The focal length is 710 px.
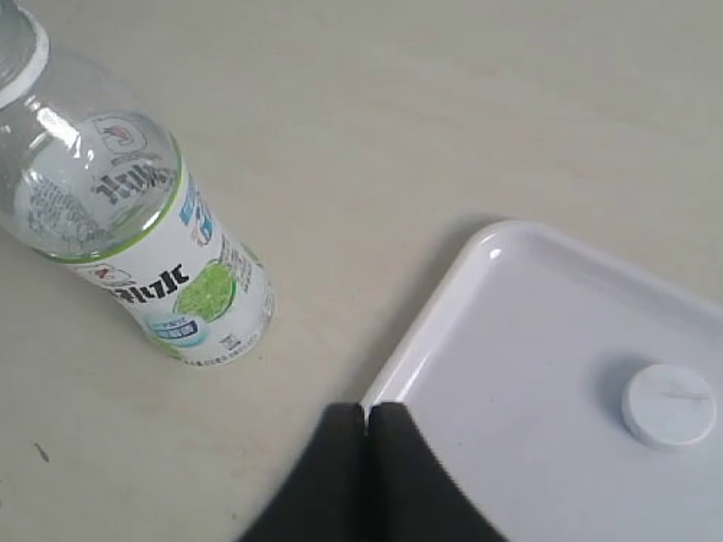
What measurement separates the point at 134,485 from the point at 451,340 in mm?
182

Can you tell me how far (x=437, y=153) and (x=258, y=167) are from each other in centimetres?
11.3

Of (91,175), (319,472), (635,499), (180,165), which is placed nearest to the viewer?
(319,472)

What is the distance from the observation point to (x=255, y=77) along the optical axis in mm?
483

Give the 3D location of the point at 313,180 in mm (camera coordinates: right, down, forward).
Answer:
(-30, -56, 439)

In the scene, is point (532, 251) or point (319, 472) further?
point (532, 251)

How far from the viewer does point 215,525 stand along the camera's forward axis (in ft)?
1.176

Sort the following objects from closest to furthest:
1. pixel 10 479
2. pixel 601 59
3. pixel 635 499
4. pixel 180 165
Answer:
pixel 180 165
pixel 635 499
pixel 10 479
pixel 601 59

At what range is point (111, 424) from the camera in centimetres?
39.0

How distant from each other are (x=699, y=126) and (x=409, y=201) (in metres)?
0.171

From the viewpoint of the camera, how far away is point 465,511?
0.275 ft

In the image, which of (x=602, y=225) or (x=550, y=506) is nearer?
(x=550, y=506)

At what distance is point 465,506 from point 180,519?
0.311 m

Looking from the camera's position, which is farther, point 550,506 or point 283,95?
point 283,95

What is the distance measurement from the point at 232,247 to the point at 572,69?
24.6 centimetres

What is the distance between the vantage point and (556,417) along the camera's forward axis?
1.157 feet

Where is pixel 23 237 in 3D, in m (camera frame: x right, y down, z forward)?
(-0.124, -0.012, 0.261)

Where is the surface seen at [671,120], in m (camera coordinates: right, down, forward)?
(0.181, -0.088, 0.417)

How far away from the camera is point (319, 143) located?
0.451m

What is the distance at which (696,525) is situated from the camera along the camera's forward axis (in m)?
0.323

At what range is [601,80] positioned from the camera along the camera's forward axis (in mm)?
438

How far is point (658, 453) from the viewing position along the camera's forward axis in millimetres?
338

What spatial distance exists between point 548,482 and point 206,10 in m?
0.396
